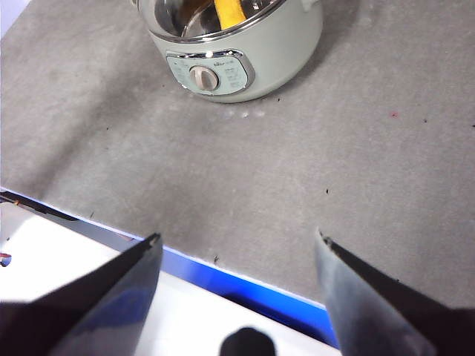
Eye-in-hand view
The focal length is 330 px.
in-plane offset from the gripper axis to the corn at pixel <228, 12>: left 0.8 inches and up 4.6 inches
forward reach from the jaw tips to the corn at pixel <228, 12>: 16.8 inches
